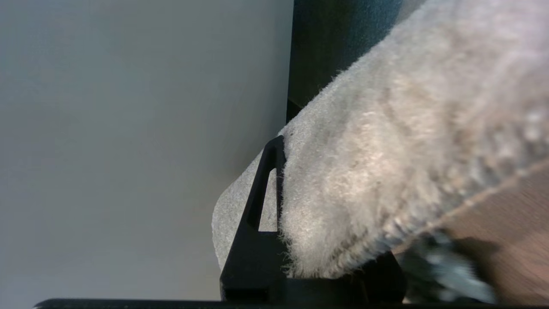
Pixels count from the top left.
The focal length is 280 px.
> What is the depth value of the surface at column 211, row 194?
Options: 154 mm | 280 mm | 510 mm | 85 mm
280 mm
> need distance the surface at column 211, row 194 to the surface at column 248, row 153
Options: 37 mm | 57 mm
57 mm
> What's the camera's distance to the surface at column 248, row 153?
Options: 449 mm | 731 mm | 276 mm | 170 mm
276 mm
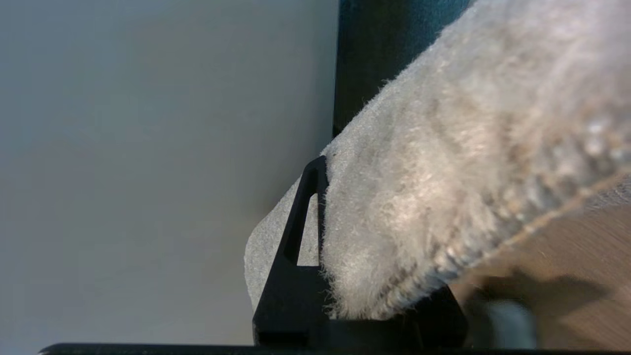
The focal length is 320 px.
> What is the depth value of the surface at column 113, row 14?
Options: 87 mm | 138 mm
138 mm
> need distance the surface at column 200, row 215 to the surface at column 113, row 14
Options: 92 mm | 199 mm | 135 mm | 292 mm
135 mm
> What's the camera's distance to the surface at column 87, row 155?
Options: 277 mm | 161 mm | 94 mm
161 mm
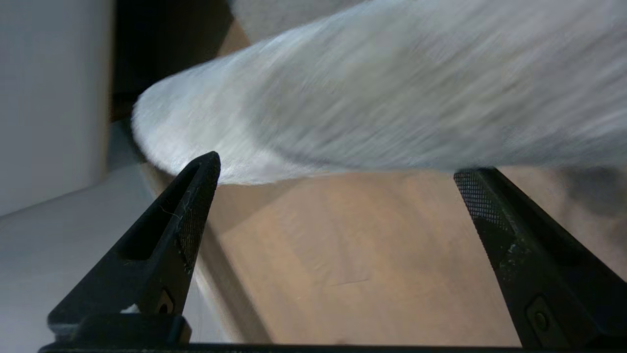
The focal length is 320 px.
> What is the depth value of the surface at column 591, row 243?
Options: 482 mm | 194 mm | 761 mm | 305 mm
194 mm
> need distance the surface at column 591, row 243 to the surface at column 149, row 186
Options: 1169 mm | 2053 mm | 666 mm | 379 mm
666 mm
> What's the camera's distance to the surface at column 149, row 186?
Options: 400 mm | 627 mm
627 mm
